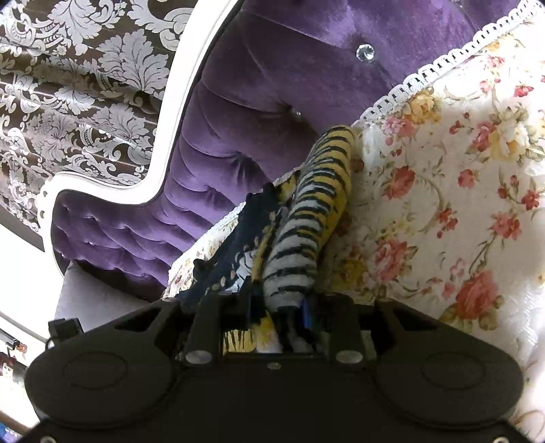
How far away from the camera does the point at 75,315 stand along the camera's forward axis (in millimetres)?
547

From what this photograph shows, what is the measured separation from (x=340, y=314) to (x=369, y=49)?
19.6cm

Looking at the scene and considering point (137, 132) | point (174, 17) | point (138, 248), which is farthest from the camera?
point (138, 248)

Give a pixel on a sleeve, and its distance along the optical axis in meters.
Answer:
(317,212), 0.133 meters

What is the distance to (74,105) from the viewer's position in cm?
29.1

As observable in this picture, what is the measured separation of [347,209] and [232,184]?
0.194 m

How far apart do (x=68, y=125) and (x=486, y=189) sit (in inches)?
25.82

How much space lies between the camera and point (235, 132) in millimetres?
262

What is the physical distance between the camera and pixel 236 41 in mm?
187

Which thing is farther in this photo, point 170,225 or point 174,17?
point 170,225

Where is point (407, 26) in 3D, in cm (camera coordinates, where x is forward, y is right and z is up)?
(12.7, 9.9, 14.5)

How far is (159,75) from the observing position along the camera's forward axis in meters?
0.275

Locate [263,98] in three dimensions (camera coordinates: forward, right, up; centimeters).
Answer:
(22.0, -0.8, 11.5)

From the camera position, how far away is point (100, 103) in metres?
0.310

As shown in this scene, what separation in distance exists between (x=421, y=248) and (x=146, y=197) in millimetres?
541

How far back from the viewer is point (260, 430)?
0.035m

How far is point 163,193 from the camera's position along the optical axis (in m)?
0.462

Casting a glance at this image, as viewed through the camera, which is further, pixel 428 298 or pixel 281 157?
pixel 281 157
